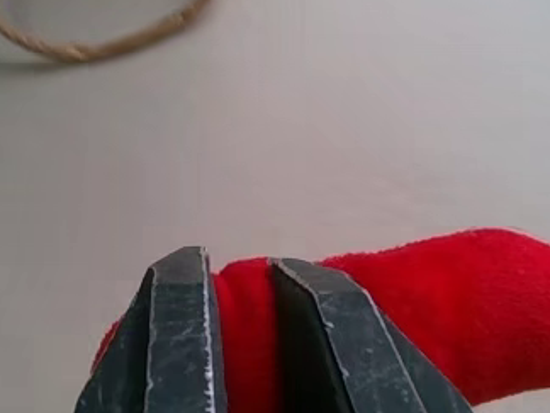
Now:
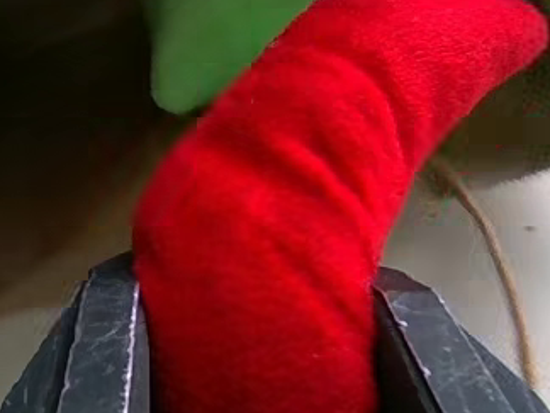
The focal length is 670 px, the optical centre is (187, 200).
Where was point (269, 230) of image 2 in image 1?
moved
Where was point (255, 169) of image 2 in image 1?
moved
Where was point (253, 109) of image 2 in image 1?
moved
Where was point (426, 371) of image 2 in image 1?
on the gripper
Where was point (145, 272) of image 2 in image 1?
on the gripper
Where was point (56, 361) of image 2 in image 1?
on the gripper
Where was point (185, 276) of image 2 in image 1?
moved
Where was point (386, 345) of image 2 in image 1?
on the gripper
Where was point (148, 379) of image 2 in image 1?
on the gripper
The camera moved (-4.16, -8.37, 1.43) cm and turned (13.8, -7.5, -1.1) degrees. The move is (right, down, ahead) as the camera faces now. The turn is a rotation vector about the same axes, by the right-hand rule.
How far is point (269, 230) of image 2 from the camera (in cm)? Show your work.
In image 1: it moved, so can't triangulate
Depth by eye ≈ 7.2 cm
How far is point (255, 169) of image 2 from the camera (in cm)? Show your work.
In image 1: it moved, so can't triangulate
Depth by eye ≈ 7.6 cm
